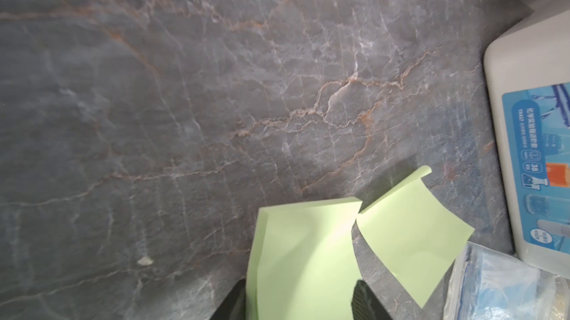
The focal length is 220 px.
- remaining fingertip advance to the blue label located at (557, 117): 14 centimeters
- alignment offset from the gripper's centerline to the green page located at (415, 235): 9 centimeters right and 3 centimeters down
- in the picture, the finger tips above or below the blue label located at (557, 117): below
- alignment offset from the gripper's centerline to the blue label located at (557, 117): 24 centimeters right and 3 centimeters up
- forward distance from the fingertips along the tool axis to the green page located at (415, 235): 7 centimeters
